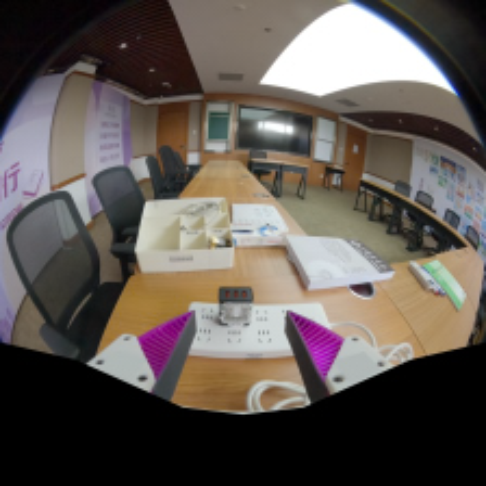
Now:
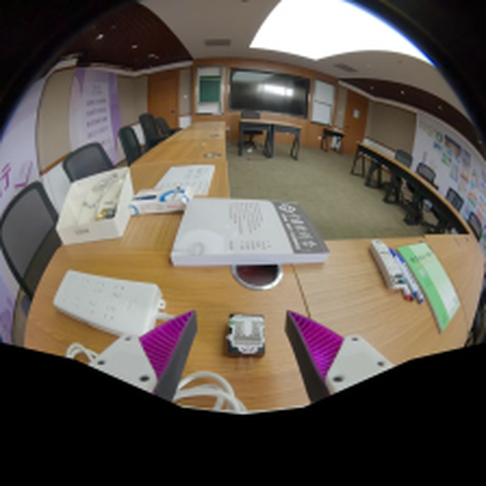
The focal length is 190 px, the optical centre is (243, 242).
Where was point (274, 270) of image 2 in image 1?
[368, 285]
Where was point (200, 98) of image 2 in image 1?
[209, 135]
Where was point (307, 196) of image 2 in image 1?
[319, 234]
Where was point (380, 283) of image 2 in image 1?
[420, 287]
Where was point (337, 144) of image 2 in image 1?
[337, 181]
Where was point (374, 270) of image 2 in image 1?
[415, 280]
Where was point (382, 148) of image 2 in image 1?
[381, 181]
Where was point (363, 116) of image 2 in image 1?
[362, 150]
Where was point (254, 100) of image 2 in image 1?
[260, 139]
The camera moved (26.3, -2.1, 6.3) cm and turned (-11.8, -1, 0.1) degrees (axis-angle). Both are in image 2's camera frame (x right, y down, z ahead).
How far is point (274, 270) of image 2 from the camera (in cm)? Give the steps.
Same point in image 1: (368, 285)
Lens distortion: too large to triangulate
Estimated depth ≈ 32.3 cm
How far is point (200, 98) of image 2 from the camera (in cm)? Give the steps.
Same point in image 1: (209, 135)
Lens distortion: too large to triangulate
Estimated depth ≈ 386.3 cm
